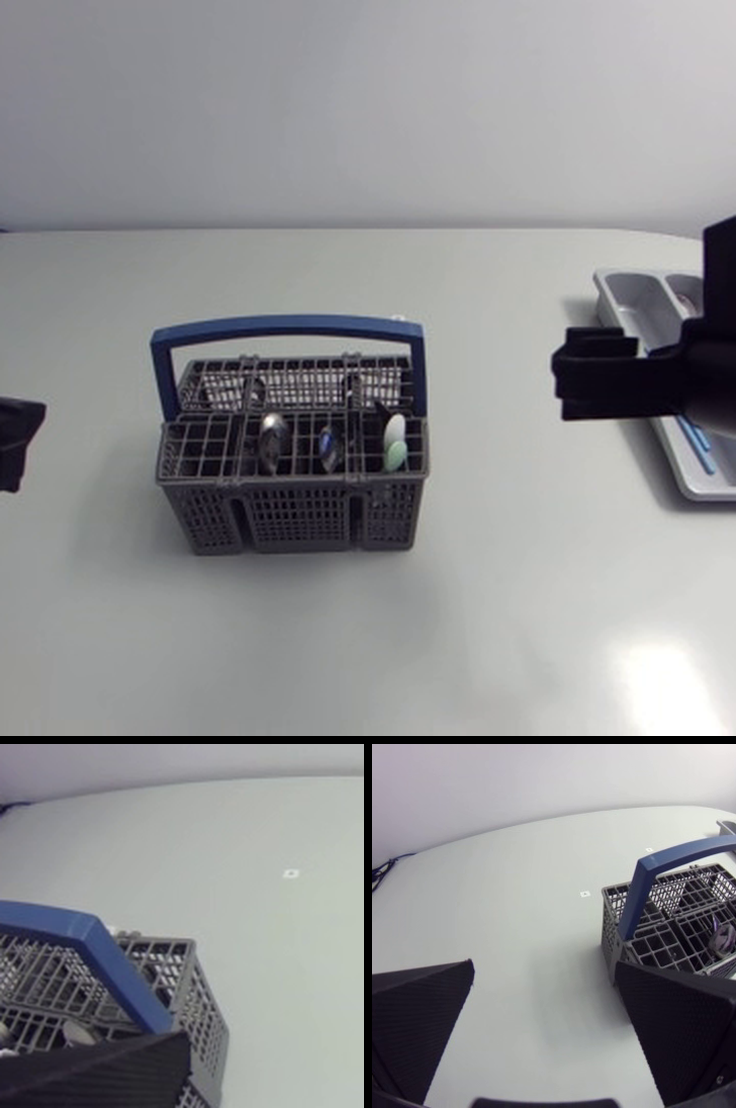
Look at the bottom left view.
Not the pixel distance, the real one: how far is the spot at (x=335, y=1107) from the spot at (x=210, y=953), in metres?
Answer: 0.214 metres
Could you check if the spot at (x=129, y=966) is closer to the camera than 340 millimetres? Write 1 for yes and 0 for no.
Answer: 1
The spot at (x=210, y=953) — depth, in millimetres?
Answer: 465 millimetres
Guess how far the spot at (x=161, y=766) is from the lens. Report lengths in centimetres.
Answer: 80.4 centimetres
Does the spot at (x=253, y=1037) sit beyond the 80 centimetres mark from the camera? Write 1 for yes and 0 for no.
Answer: 0
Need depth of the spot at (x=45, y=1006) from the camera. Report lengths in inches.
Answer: 12.3 inches
